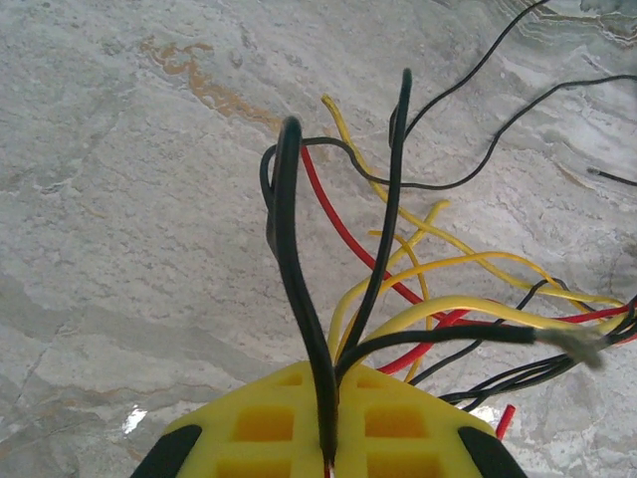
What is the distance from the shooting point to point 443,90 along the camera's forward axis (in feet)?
0.57

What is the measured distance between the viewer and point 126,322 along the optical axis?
0.494 ft

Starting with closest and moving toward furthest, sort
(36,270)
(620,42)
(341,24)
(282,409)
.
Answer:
(282,409), (36,270), (341,24), (620,42)

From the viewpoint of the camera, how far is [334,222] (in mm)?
165

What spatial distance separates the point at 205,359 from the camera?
15.5 cm

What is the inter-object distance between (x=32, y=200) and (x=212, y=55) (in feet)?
0.29

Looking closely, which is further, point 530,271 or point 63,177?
point 530,271

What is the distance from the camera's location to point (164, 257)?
15.3 centimetres

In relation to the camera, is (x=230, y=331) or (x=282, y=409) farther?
(x=230, y=331)

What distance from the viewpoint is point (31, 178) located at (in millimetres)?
146

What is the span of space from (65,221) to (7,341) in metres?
0.05

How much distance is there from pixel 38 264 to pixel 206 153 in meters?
0.07

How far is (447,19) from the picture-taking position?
17.5cm

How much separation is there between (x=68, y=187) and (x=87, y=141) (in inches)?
0.75

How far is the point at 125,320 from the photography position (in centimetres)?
15.0

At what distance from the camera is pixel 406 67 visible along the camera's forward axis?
0.17m

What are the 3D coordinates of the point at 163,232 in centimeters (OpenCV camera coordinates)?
(-6.3, -0.3, 15.3)

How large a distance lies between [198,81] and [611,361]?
0.749 ft

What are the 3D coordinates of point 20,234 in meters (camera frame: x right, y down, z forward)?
(-0.114, -0.002, 0.145)

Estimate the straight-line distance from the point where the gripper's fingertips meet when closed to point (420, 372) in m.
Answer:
0.09

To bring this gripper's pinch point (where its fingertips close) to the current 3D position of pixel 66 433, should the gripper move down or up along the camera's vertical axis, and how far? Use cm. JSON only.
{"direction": "down", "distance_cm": 3.9}

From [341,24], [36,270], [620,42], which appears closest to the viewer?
[36,270]

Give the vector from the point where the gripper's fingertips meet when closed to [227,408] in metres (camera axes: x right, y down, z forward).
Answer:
(-0.018, -0.005, -0.024)

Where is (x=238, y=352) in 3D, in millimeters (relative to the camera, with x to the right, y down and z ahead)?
(-34, 45, 158)

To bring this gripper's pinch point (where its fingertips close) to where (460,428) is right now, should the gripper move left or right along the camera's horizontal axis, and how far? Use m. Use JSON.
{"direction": "right", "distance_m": 0.021}

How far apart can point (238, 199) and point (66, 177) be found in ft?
0.21
